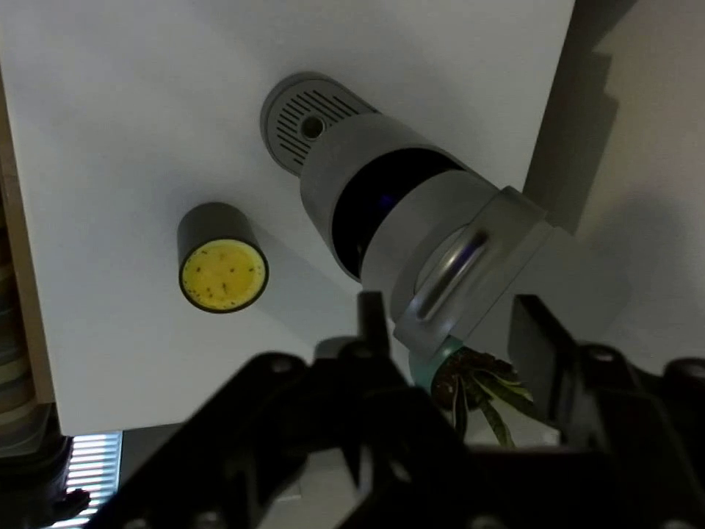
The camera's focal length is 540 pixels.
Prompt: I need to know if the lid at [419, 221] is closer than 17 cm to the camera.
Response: No

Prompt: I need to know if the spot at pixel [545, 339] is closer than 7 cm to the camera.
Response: No

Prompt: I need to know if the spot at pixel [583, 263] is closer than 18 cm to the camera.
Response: No

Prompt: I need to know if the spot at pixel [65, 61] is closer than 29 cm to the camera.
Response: No

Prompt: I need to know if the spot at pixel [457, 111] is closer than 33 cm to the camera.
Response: No

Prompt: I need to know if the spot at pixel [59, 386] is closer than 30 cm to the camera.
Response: No

